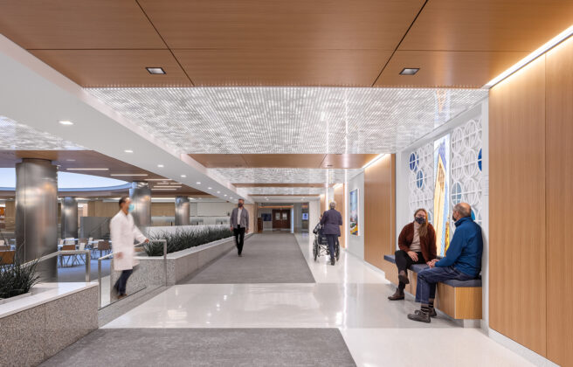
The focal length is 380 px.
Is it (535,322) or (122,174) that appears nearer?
(535,322)

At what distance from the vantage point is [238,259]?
412 inches

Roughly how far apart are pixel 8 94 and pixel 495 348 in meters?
5.22

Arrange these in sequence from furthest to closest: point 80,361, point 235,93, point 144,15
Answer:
point 235,93, point 80,361, point 144,15

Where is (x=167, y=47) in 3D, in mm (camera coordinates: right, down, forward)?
(-934, -1063, 3002)

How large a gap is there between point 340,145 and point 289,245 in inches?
371

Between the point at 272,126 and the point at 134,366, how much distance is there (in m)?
3.75

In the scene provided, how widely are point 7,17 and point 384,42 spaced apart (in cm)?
260

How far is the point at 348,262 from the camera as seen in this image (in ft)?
34.0

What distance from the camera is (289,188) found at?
18641 millimetres

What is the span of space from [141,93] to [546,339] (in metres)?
4.45

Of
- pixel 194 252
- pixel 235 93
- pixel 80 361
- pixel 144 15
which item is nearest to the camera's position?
pixel 144 15

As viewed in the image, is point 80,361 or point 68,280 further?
point 68,280

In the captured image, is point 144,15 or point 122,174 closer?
point 144,15

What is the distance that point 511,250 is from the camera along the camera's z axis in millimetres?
3594

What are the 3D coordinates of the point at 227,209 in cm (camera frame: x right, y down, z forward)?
(-580, 253, 3772)

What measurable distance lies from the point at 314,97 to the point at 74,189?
19961mm

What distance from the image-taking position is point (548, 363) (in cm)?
300

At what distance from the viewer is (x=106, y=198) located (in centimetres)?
2866

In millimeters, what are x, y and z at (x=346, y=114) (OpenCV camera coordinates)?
(801, -930, 5133)

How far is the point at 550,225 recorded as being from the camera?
9.95ft

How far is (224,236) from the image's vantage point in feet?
49.6

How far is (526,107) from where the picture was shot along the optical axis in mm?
3396
